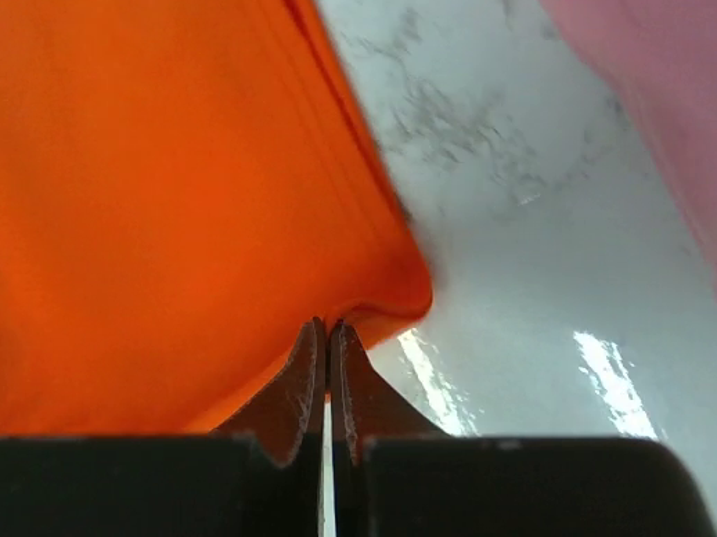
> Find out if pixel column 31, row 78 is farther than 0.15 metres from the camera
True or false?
True
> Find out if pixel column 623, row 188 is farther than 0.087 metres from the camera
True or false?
True
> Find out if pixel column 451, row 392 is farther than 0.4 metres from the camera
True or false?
False
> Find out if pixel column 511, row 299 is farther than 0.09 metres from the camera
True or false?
True
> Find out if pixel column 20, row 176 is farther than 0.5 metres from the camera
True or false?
False
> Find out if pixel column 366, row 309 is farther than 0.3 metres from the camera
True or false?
False
